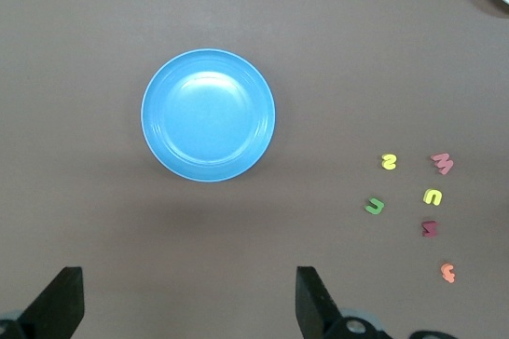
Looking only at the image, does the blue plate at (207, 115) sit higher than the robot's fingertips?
yes
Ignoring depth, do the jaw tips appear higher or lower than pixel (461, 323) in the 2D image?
higher
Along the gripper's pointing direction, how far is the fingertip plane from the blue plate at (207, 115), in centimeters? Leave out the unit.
39.3
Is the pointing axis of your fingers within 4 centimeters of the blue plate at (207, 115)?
no
